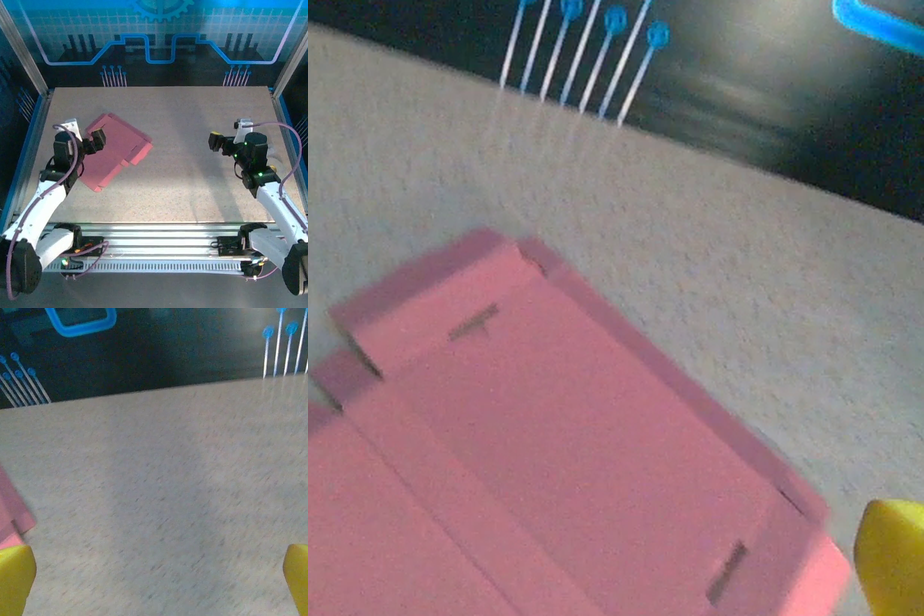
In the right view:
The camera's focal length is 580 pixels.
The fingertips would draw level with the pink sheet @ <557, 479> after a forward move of 16.9 centimetres.
